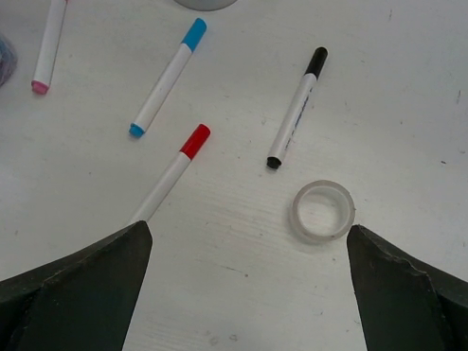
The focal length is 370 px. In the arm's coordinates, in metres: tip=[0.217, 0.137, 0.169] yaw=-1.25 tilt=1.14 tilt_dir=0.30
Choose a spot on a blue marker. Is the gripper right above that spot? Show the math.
Blue marker: at (161, 90)
Going straight down, the gripper lands at: (245, 262)
Gap right in the image ≈ -0.075 m
Gap up in the image ≈ 0.143 m
Image right, in the arm's axes = (cos(yaw), sin(yaw)) = (cos(-1.25), sin(-1.25)) = (0.315, -0.949)
Image up, in the arm's axes = (-sin(yaw), cos(yaw)) = (0.949, 0.315)
Move = gap right × image right + gap up × image up = -0.075 × (0.315, -0.949) + 0.143 × (0.949, 0.315) = (0.112, 0.116) m
Goal = tip + move = (0.217, 0.137) + (0.112, 0.116) = (0.329, 0.253) m
Distance to move = √(0.112² + 0.116²) = 0.161 m
Lined up (within 0.02 m)? 0.161 ≥ 0.02, so no
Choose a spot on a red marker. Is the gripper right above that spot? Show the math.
Red marker: at (190, 149)
Going straight down, the gripper lands at: (245, 262)
Gap right in the image ≈ -0.047 m
Gap up in the image ≈ 0.090 m
Image right, in the arm's axes = (cos(yaw), sin(yaw)) = (cos(-1.25), sin(-1.25)) = (0.315, -0.949)
Image up, in the arm's axes = (-sin(yaw), cos(yaw)) = (0.949, 0.315)
Move = gap right × image right + gap up × image up = -0.047 × (0.315, -0.949) + 0.090 × (0.949, 0.315) = (0.071, 0.073) m
Goal = tip + move = (0.217, 0.137) + (0.071, 0.073) = (0.288, 0.210) m
Distance to move = √(0.071² + 0.073²) = 0.102 m
Lined up (within 0.02 m)? 0.102 ≥ 0.02, so no
